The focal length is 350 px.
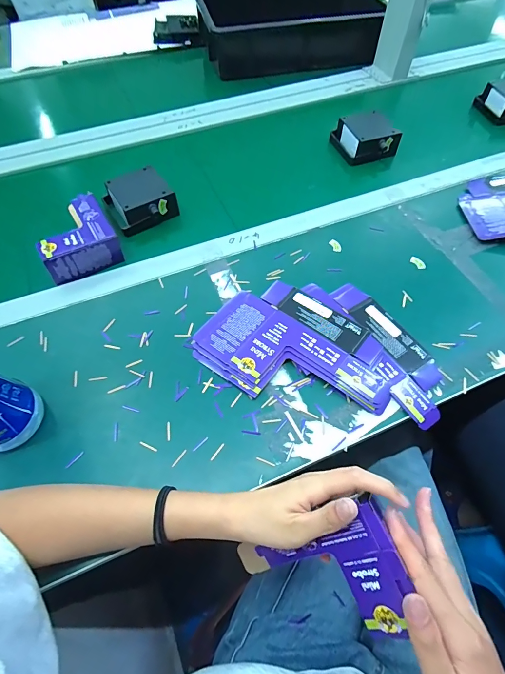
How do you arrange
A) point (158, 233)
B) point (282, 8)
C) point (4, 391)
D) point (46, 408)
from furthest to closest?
point (282, 8)
point (158, 233)
point (46, 408)
point (4, 391)

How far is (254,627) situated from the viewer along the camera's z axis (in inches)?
15.38

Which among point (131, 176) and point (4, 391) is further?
point (131, 176)

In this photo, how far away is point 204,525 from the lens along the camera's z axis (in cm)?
27.3

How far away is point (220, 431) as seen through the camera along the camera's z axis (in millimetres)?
362

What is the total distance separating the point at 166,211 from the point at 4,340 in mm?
284

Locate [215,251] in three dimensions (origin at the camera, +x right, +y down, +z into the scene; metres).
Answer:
(-0.052, -0.120, 0.498)

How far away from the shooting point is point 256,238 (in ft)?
1.69

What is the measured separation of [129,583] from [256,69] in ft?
3.60

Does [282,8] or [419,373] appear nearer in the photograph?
[419,373]

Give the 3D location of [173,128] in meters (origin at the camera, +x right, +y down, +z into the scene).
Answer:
(-0.144, -0.383, 0.660)

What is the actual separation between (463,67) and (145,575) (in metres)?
1.36

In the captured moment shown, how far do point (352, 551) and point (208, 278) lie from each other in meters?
0.35

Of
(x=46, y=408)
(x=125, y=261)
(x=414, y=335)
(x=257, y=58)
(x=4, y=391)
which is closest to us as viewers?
(x=4, y=391)

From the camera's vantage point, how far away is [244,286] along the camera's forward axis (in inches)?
18.42

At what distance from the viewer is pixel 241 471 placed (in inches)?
13.50

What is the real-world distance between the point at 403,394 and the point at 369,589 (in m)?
0.20

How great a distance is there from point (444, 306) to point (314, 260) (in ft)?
0.59

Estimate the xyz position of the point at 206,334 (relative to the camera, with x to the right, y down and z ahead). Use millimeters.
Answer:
(-55, -2, 419)

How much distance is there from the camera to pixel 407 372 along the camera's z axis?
392 mm

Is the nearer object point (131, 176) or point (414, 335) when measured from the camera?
point (414, 335)

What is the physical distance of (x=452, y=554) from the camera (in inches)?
16.33

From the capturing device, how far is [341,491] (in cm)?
26.1
